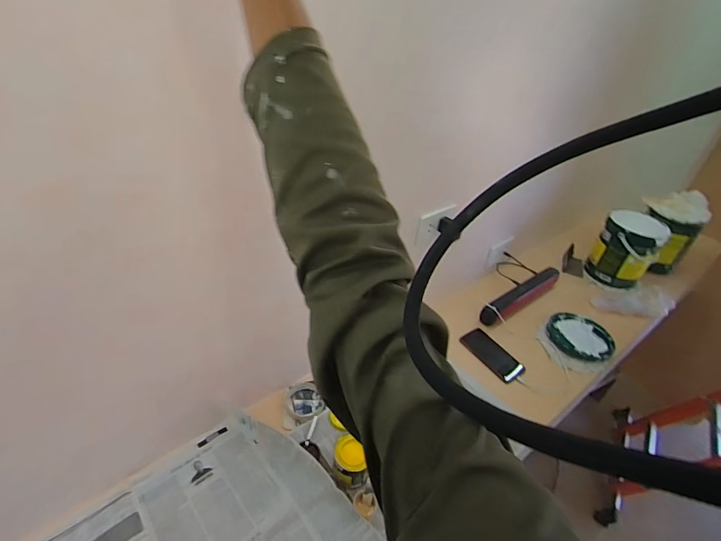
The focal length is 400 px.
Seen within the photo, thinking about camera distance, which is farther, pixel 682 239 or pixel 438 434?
pixel 682 239

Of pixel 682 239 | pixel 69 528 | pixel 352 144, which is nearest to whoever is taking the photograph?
pixel 352 144

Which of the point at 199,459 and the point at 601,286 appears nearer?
the point at 199,459

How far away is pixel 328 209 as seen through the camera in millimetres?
293

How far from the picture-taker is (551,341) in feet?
3.502

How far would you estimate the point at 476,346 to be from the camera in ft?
3.600

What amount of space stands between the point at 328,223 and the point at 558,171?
48.61 inches

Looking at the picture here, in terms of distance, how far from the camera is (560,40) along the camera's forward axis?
568mm

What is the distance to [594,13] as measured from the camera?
0.519m

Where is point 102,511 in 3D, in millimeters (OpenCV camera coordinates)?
(-448, 419, 698)

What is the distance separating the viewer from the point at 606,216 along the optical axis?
1209 millimetres

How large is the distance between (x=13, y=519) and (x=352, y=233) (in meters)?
0.768

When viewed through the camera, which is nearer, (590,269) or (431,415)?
(431,415)

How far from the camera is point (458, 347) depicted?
106.8 cm

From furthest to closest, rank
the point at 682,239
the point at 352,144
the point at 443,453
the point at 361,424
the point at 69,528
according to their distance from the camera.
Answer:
the point at 682,239, the point at 69,528, the point at 352,144, the point at 361,424, the point at 443,453

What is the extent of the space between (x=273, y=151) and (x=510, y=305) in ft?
3.326

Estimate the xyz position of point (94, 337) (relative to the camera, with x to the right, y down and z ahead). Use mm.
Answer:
(-447, 112, 675)

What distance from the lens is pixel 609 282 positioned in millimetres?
1258

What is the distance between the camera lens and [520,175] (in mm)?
138

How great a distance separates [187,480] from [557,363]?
86.8 centimetres

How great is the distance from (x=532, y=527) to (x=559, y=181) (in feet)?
4.244

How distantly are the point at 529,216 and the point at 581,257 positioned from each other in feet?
0.698

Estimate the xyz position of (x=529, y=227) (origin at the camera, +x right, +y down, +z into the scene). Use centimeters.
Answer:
(59.0, -14.9, 139.7)
